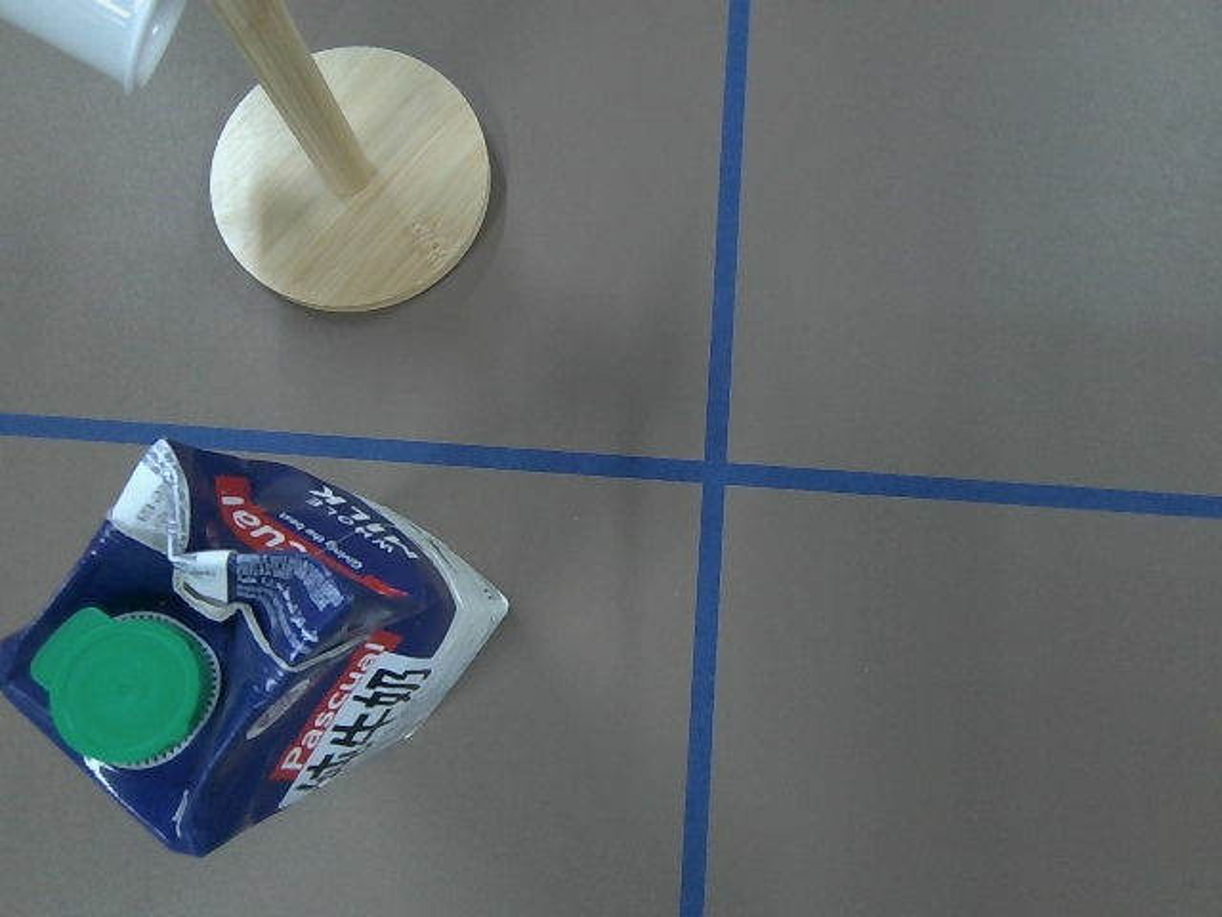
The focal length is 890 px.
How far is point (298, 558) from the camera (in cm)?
19.3
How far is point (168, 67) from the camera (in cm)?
42.8
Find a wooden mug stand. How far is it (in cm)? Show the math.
Location: (350, 163)
Edges: (215, 154), (488, 157)
Span in pixels = √((488 − 215)² + (157 − 154)²) = 273 px
Actual span ≈ 12.6 cm
Depth = focal length × actual span / span in pixels = 890 × 12.6 / 273 = 41.1 cm
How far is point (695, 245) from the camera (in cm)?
41.3
